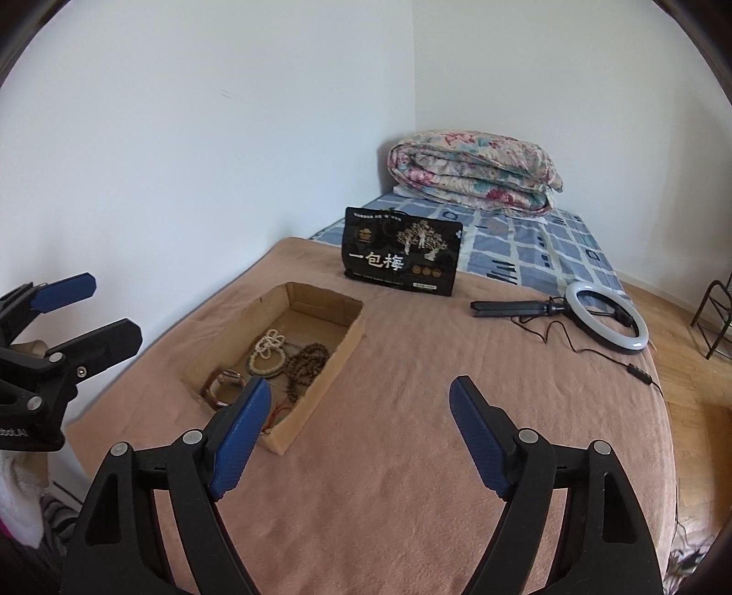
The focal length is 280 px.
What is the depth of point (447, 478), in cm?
26.1
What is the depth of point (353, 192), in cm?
100.0
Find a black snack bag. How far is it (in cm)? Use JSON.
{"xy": [403, 256], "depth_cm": 53.4}
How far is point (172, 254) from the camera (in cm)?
45.5
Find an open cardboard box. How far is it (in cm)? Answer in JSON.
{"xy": [341, 355], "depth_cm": 38.0}
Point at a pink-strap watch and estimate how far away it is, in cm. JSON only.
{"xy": [224, 382], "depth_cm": 35.7}
